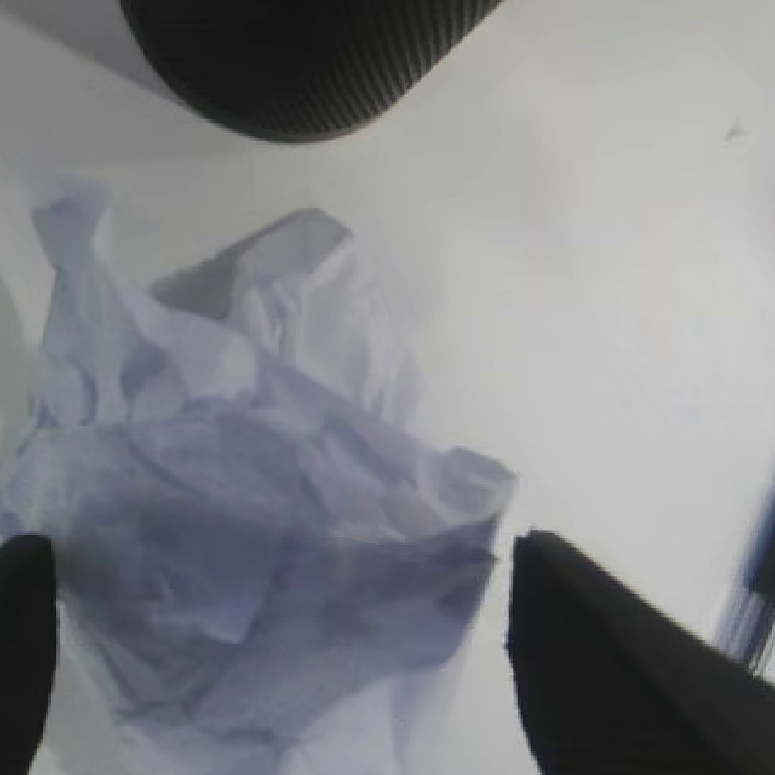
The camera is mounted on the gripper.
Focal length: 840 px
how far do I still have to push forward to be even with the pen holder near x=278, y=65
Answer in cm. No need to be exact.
about 7 centimeters
